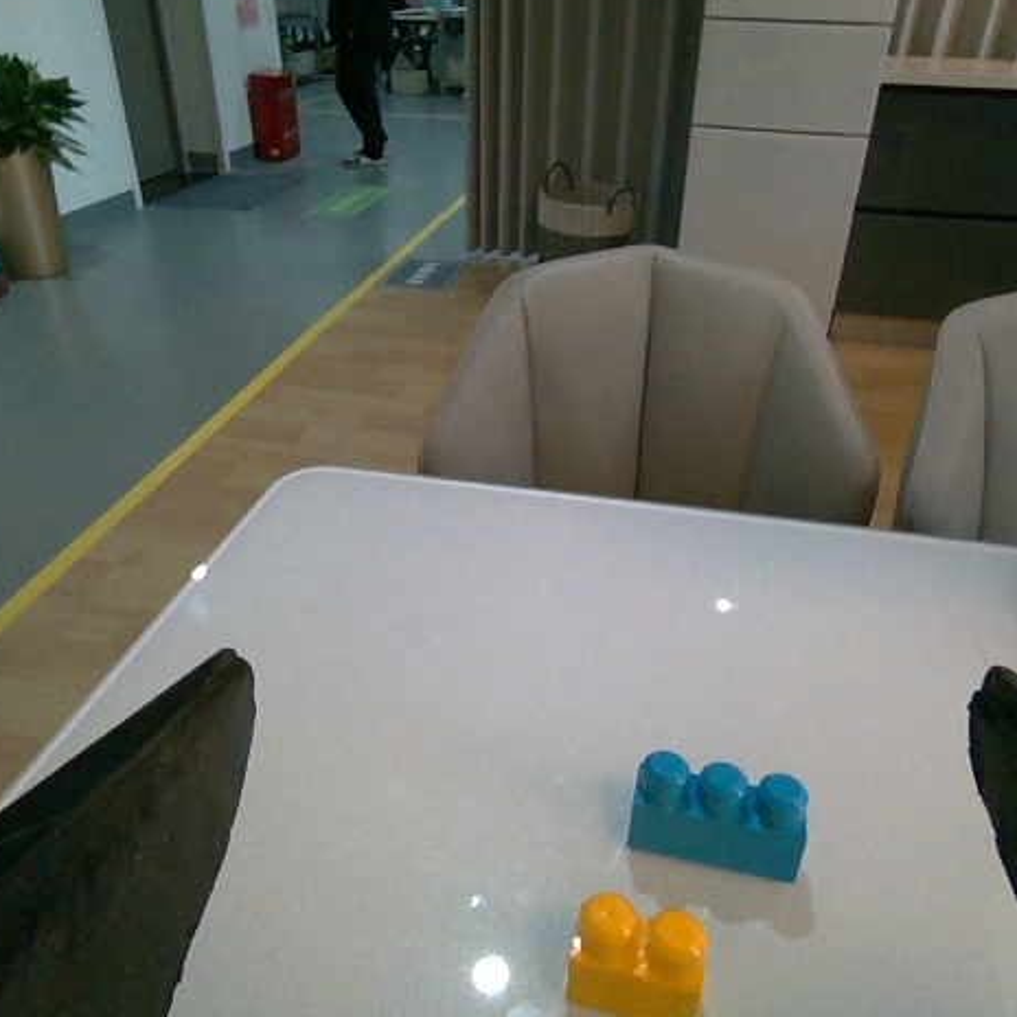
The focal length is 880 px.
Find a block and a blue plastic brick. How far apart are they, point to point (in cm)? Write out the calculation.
Block: pixel (632, 967), depth ~ 38.9 cm
Blue plastic brick: pixel (706, 818), depth ~ 46.5 cm
Offset in the image plane ~ 6.3 cm
Depth offset = 46.5 - 38.9 = 7.6 cm
Straight-line distance = sqrt(offset in the image plane**2 + depth offset**2) = sqrt(6.3**2 + 7.6**2) = 9.9 cm
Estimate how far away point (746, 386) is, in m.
0.87
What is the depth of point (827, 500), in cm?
86.1
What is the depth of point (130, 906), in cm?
7.5
